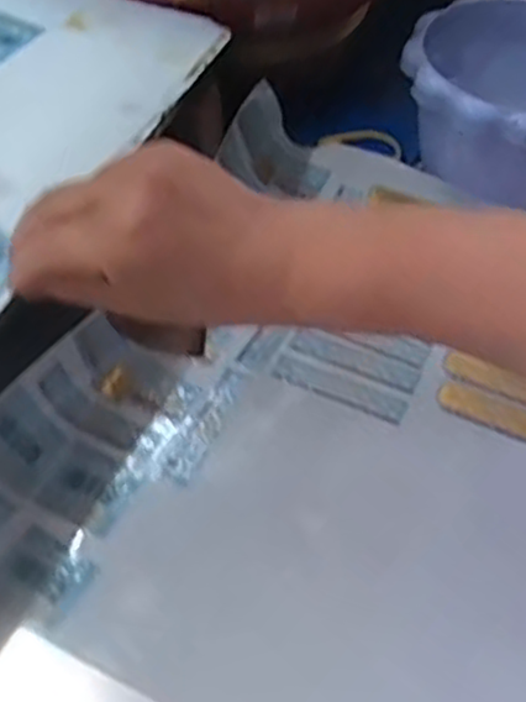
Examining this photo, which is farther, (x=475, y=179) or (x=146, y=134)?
(x=475, y=179)

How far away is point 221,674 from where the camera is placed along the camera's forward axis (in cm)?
44.5

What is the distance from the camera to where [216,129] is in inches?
21.86

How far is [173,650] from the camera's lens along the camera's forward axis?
45.0 cm

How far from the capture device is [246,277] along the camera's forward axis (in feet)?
1.27

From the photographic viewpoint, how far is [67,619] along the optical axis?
452mm

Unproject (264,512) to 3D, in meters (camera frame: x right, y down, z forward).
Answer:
(0.001, 0.088, 0.493)

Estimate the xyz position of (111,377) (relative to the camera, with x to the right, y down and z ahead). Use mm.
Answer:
(-91, 16, 533)

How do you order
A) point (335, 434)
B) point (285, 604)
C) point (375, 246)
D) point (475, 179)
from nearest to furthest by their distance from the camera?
point (375, 246)
point (285, 604)
point (335, 434)
point (475, 179)

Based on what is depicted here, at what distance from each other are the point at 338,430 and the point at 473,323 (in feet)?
0.47

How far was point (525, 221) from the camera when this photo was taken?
38.6 cm

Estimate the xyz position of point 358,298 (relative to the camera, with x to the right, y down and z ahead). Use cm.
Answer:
(4.5, -2.5, 40.7)

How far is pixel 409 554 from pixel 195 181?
0.768 ft

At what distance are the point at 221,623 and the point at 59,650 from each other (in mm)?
80

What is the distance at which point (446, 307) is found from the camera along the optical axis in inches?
15.74

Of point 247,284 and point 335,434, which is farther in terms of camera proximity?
point 335,434

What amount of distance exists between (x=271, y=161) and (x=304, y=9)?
0.12 meters

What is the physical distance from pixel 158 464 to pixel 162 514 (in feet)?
0.10

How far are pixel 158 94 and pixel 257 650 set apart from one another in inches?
12.13

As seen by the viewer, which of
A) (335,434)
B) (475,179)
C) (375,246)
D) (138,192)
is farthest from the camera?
(475,179)

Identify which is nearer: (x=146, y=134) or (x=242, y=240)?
(x=242, y=240)

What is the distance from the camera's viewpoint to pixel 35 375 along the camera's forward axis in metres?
0.50

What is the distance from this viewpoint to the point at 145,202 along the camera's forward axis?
1.166ft
